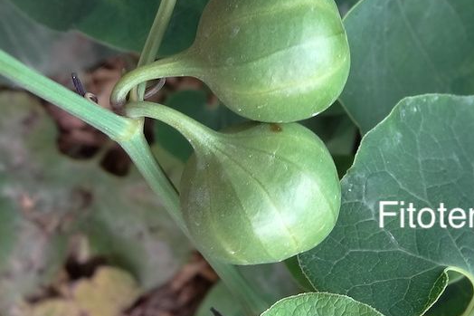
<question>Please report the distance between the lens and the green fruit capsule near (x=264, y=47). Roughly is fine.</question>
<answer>approximately 185 mm</answer>
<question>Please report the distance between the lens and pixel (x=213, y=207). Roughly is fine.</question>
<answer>approximately 191 mm</answer>
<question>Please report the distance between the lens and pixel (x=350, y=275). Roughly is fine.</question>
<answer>approximately 217 mm</answer>
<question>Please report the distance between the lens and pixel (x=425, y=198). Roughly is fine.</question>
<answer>approximately 222 mm</answer>
